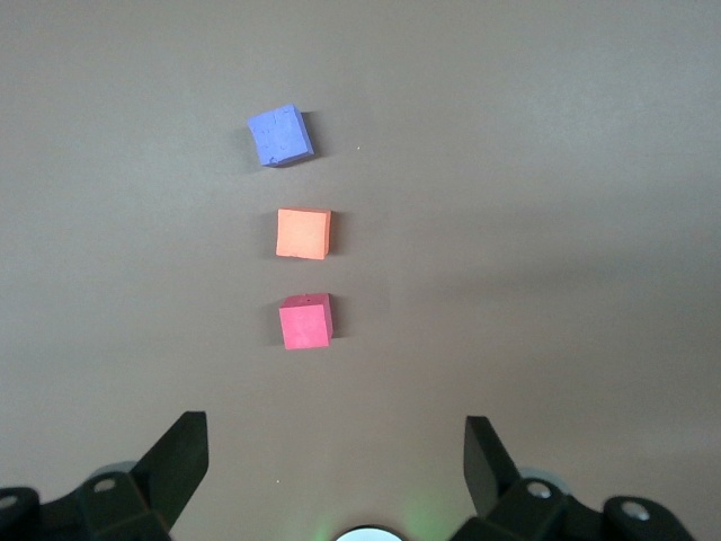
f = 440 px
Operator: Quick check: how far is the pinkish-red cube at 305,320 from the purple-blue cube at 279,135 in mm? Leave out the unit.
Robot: 237
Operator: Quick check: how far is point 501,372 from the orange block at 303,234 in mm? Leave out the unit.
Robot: 358
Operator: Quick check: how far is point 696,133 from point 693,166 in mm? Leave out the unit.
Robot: 42
